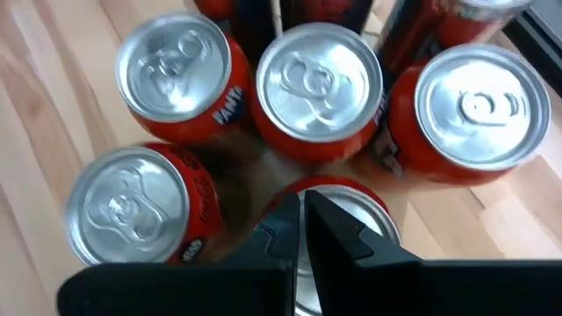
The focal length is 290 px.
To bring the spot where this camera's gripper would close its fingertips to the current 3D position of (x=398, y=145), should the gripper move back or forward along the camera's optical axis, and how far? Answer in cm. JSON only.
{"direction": "forward", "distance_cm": 2.2}

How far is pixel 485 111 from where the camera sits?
0.385 ft

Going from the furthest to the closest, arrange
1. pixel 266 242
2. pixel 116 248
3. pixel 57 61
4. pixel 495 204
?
pixel 57 61
pixel 495 204
pixel 116 248
pixel 266 242

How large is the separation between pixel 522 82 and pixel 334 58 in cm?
8.0

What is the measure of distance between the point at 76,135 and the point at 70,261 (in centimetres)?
13.1

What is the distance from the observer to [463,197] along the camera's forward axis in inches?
10.61

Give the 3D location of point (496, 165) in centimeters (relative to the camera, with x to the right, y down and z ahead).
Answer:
(8.8, 0.3, 11.4)

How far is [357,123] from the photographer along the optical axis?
121 mm

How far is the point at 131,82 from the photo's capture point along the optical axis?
13.0 centimetres

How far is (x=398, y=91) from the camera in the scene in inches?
5.12

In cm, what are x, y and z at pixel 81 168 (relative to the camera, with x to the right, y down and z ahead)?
(-21.0, 1.2, 30.0)

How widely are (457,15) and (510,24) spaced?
24.2cm

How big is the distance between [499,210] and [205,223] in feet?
0.913

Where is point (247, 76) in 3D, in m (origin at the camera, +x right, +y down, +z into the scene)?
(-0.015, -0.039, 0.140)

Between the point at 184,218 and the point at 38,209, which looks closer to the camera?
the point at 184,218

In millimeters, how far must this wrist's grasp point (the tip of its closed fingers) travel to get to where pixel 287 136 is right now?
31

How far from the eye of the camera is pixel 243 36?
6.59 inches

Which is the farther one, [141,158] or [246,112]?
[246,112]

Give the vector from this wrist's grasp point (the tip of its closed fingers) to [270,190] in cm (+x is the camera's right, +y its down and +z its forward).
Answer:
(-1.7, 1.0, 13.7)

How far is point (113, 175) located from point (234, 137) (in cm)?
6.1

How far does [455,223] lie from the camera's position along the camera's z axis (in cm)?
26.6

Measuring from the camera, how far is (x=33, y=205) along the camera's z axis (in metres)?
0.297

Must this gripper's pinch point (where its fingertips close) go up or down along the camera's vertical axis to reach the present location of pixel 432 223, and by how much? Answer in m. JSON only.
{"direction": "down", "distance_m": 0.044}

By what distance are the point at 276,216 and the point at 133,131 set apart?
0.903 feet

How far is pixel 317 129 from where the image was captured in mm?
122

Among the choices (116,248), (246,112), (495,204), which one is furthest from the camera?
(495,204)

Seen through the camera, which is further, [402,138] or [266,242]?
[402,138]
